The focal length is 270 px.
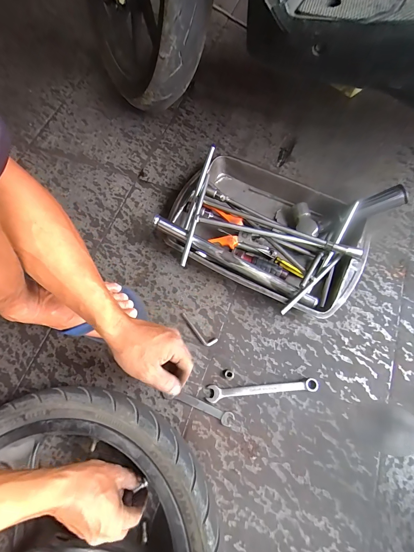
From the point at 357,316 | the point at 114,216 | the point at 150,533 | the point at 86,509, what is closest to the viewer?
the point at 86,509

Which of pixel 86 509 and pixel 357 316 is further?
pixel 357 316

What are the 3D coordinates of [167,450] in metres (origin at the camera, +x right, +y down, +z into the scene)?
(-0.054, 0.239, 0.376)

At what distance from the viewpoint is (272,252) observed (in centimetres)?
53.7

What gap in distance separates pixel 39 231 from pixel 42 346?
26.4 centimetres

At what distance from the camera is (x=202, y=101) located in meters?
0.747

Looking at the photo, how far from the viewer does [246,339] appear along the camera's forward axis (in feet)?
1.625

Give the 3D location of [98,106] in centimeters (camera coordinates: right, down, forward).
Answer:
(-28.1, -43.8, 70.7)

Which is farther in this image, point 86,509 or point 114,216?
point 114,216

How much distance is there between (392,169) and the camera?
0.601 m

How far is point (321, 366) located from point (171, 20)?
60.1cm

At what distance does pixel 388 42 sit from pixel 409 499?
62.9cm

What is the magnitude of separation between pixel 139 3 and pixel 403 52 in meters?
0.493

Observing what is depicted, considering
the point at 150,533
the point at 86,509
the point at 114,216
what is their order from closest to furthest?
1. the point at 86,509
2. the point at 150,533
3. the point at 114,216

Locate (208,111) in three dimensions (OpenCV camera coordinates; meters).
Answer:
(0.003, -0.410, 0.684)

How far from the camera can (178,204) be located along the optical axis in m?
0.544

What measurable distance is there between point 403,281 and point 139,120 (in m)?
0.695

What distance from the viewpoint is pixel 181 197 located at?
544 millimetres

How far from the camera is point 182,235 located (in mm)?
502

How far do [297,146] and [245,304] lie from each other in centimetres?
39.3

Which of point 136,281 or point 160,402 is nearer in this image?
point 160,402

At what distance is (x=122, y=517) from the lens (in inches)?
13.50

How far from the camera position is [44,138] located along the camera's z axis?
0.675m
